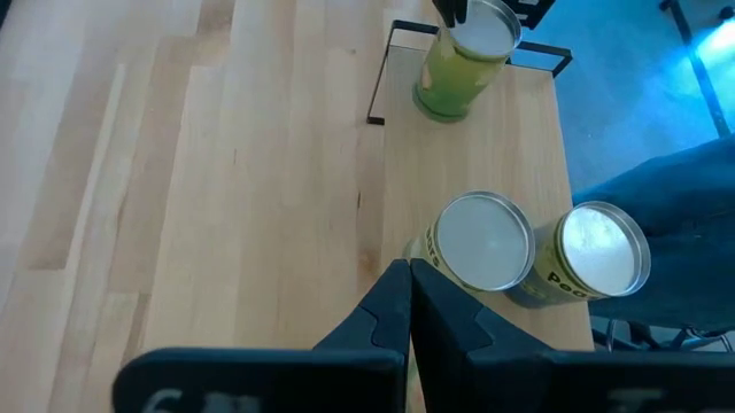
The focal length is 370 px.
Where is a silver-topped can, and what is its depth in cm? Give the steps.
Pixel: (593, 256)
Opposite edges: (570, 211), (582, 301)
Span in pixels = sqrt((582 - 570)^2 + (301 - 211)^2) = 91 px
Physical span: about 6.5 cm
Distance = focal length * physical span / span in pixels = 370 * 6.5 / 91 = 26.4 cm
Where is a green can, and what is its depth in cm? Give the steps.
Pixel: (473, 46)
Opposite edges: (435, 38), (492, 78)
Span in pixels = sqrt((492 - 435)^2 + (78 - 38)^2) = 70 px
Physical span: about 6.1 cm
Distance = focal length * physical span / span in pixels = 370 * 6.1 / 70 = 32.2 cm
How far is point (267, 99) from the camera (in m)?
0.528
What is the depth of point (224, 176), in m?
0.480
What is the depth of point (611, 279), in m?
0.253
